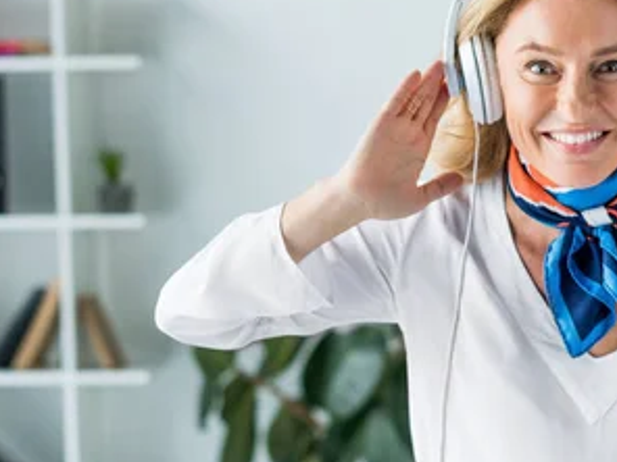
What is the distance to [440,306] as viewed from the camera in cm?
163

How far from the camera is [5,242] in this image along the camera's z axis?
3563mm

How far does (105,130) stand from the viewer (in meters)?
3.53

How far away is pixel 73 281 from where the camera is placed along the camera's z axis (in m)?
3.32

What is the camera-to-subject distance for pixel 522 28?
1519mm

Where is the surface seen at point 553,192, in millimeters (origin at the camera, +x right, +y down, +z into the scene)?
(279, -44, 1564)

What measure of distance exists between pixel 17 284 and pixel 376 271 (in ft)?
6.75

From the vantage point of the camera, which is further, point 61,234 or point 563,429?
point 61,234

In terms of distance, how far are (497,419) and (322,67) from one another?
6.59 ft

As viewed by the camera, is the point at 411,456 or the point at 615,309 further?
the point at 411,456

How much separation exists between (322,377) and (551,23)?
1.83 metres

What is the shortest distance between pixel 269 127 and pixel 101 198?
453mm

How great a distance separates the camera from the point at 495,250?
1.64 m

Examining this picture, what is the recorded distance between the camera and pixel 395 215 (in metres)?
1.58

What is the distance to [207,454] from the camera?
140 inches

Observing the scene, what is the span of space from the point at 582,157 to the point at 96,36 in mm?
2212

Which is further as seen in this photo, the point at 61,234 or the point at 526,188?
the point at 61,234

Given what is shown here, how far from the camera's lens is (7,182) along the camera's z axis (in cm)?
341

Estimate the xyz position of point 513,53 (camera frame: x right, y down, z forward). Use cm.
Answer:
(23, -20, 153)

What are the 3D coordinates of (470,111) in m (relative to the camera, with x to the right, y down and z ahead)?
(0.19, -0.14, 1.64)

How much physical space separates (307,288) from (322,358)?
167cm
